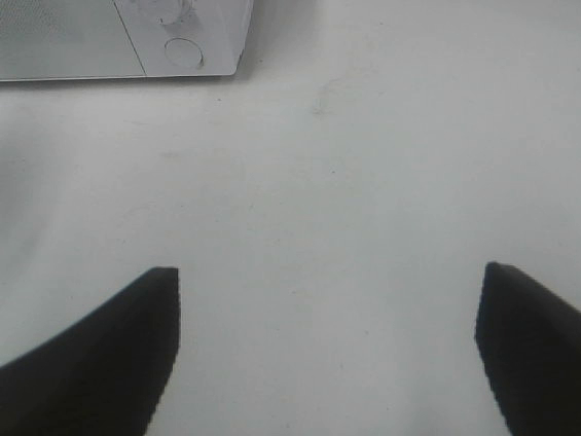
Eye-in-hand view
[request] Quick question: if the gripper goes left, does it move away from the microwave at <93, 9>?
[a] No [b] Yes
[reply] [a]
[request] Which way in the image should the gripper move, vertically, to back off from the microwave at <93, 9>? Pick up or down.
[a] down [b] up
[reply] [a]
